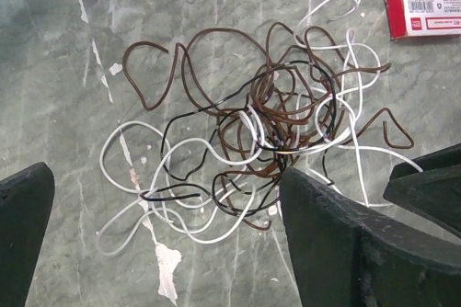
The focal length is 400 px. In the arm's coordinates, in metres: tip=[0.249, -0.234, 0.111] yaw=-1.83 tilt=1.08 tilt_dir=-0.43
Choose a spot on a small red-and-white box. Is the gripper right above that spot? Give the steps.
Small red-and-white box: at (427, 11)
Spot straight below the gripper: (121, 179)
Offset right in the picture ≈ 0.233 m
Offset up in the picture ≈ 0.136 m
Picture right, in the arm's axes = (cos(yaw), sin(yaw)) = (cos(-1.83), sin(-1.83)) = (-0.256, -0.967)
Picture up, in the arm's axes = (-sin(yaw), cos(yaw)) = (0.967, -0.256)
Move = offset right * picture right + offset up * picture up = 0.233 * (-0.256, -0.967) + 0.136 * (0.967, -0.256) = (0.072, -0.260) m
New position = tip + move = (0.249, -0.234) + (0.072, -0.260) = (0.321, -0.494) m
Length of the move = sqrt(0.072^2 + (-0.260)^2) = 0.270 m
Lined up (within 0.02 m)? 0.270 >= 0.02, so no
